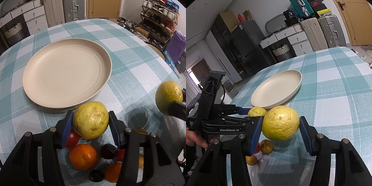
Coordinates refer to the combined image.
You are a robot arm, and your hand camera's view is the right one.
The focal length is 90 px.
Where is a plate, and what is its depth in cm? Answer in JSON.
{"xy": [276, 92], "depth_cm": 31.7}
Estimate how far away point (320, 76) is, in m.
0.269
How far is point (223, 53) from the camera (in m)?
2.262
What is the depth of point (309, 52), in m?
1.471
